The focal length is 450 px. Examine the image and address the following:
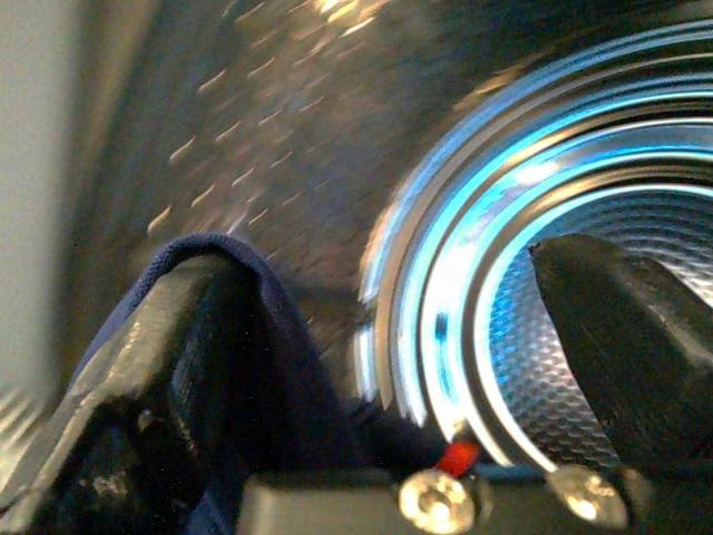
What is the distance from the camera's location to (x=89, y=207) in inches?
10.96

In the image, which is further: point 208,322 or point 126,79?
point 126,79

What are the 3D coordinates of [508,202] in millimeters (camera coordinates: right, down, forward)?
(175, -69, 516)

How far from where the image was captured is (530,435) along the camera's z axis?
49.1cm

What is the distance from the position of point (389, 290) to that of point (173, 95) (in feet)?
1.06

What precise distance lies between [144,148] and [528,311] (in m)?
0.42

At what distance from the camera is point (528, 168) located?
19.77 inches

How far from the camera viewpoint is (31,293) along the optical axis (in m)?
0.25

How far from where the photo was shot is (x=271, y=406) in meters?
0.09

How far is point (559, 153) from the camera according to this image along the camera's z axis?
0.49m

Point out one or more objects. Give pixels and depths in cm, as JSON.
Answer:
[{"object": "dark blue cloth", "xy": [285, 368], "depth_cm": 9.2}, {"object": "drum", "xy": [624, 223], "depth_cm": 47.4}]

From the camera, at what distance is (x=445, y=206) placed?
20.66 inches

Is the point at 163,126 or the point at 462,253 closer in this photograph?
the point at 163,126

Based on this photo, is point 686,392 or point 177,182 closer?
point 686,392

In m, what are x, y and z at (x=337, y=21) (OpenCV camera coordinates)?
(-0.016, -0.200, 0.372)

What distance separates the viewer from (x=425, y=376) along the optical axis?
1.760 feet

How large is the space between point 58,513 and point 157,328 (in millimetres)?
23

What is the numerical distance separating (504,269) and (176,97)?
38.8cm
